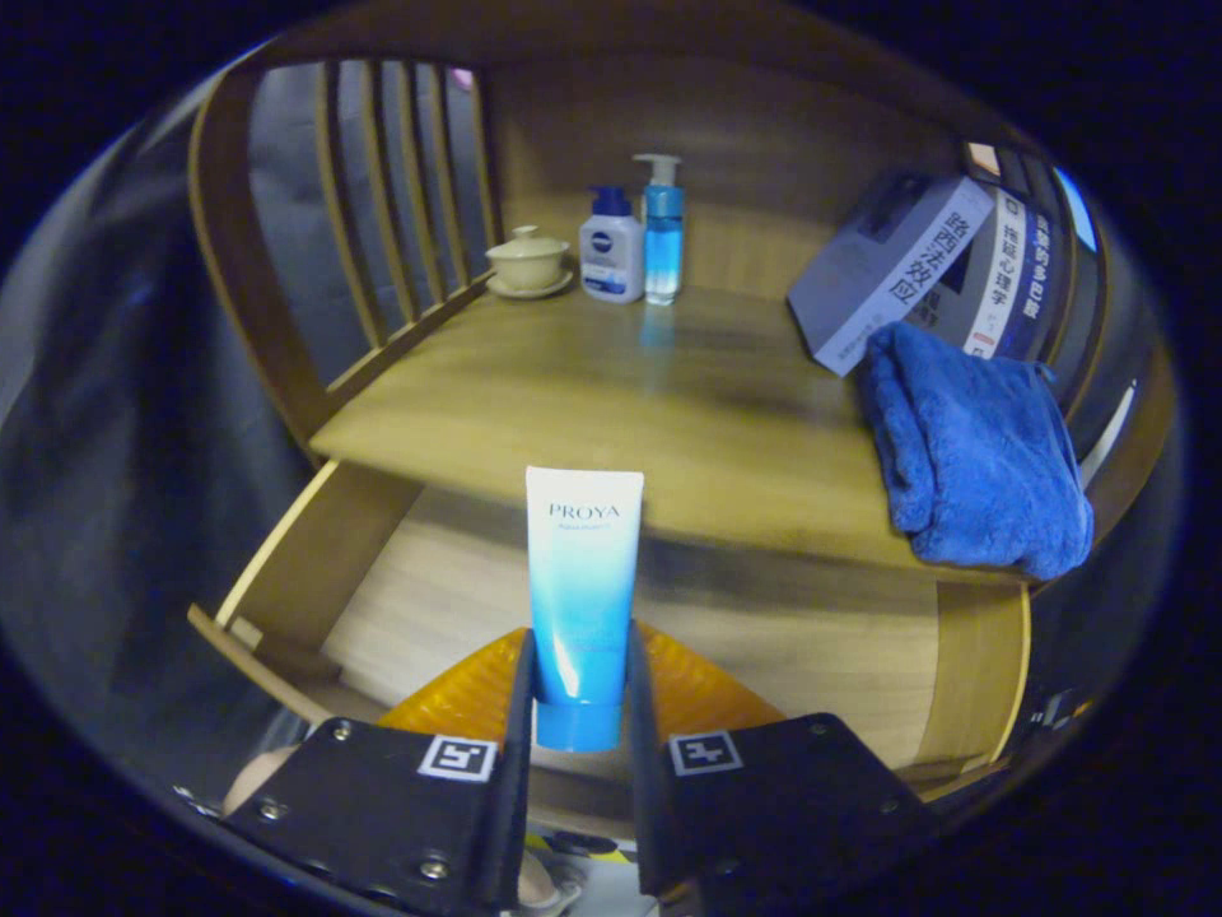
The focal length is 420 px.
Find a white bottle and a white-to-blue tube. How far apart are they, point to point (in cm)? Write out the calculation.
White bottle: pixel (609, 233), depth: about 31.6 cm
White-to-blue tube: pixel (581, 501), depth: about 13.1 cm
Gap in the image plane: about 26.0 cm
Depth gap = 31.6 - 13.1 = 18.5 cm
Straight-line distance = sqrt(gap in the image plane^2 + depth gap^2) = sqrt(26.0^2 + 18.5^2) = 31.9 cm
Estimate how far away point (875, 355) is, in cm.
23.2
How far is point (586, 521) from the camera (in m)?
0.131
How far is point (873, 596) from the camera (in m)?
0.269
